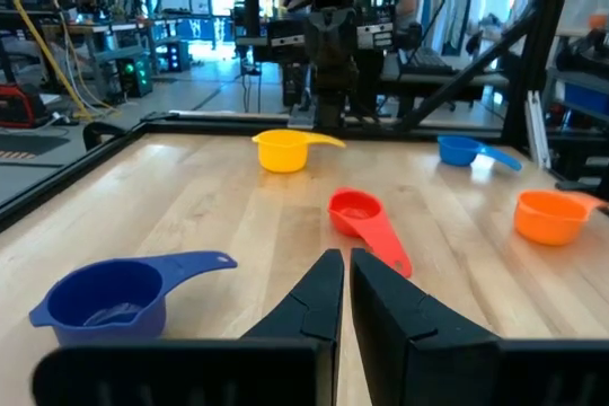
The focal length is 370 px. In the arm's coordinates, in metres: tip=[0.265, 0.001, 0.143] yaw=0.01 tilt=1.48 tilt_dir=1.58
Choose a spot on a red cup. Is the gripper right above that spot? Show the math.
Red cup: pixel (356, 209)
Going straight down, the gripper lands: below the image
Error right in the image ≈ 0.044 m
Error up in the image ≈ 0.310 m
Image right, in the arm's axes = (cos(yaw), sin(yaw)) = (cos(0.01), sin(0.01)) = (1.000, 0.010)
Image up, in the arm's axes = (-sin(yaw), cos(yaw)) = (-0.010, 1.000)
Move = error right × image right + error up × image up = 0.044 × (1.000, 0.010) + 0.310 × (-0.010, 1.000) = (0.041, 0.310) m
Goal = tip + move = (0.265, 0.001) + (0.041, 0.310) = (0.306, 0.311) m
Distance to move = √(0.041² + 0.310²) = 0.313 m
Lined up (within 0.02 m)? 0.313 ≥ 0.02, so no
